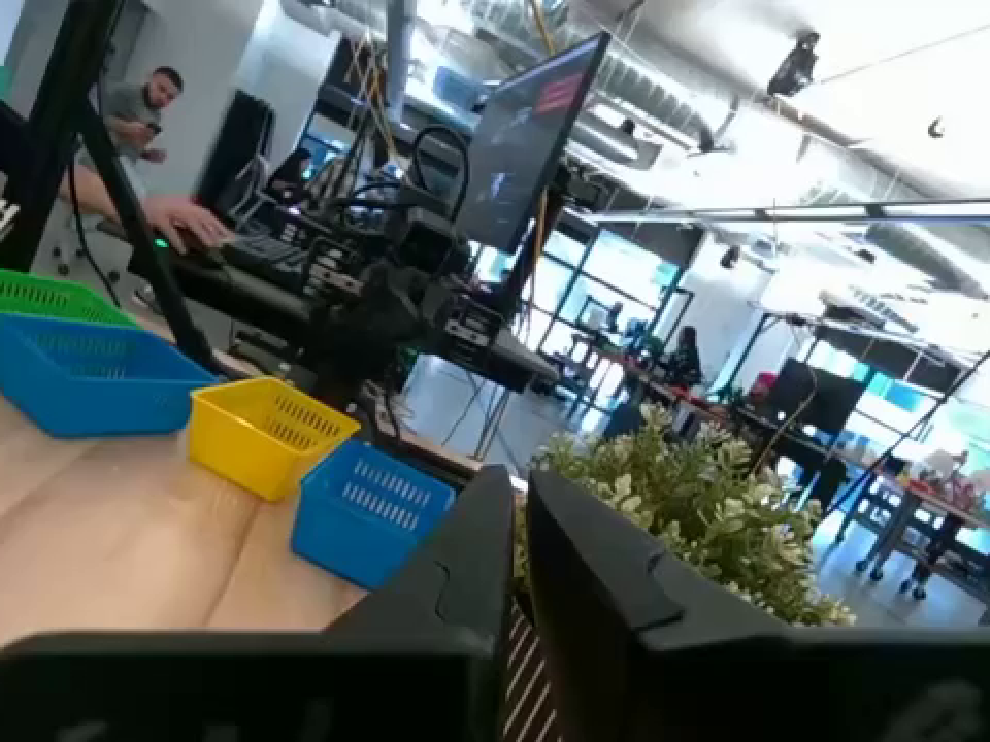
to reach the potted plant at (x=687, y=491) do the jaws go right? Yes
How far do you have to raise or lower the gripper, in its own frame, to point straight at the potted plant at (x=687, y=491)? 10.5 cm down
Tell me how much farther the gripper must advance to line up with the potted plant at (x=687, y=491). 17.8 cm
